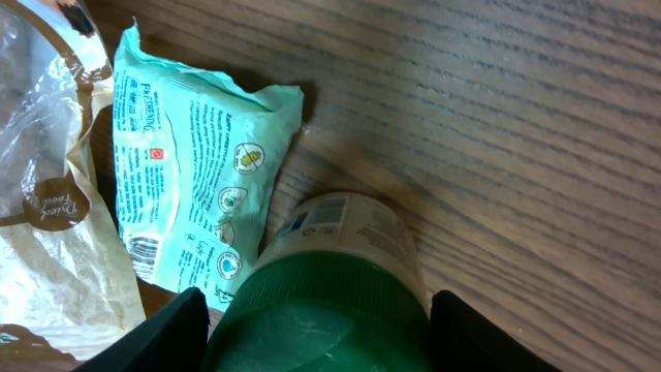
**From the camera's viewpoint, is the point at x=370, y=244 closer in than the point at x=374, y=87?**
Yes

**Depth estimate for the point at x=448, y=271, please.**
162 millimetres

**Is the point at x=102, y=129 in excess of 300 millimetres from the lens?**
No

**What's the distance from my viewpoint to the point at x=438, y=130?**
144 millimetres

**Tell me how far into the scene the point at x=460, y=158 sits, measured from the camera.**
146 millimetres

**Could you tell me how far apart the point at x=374, y=87 and the point at x=443, y=146 really are?**
39 millimetres

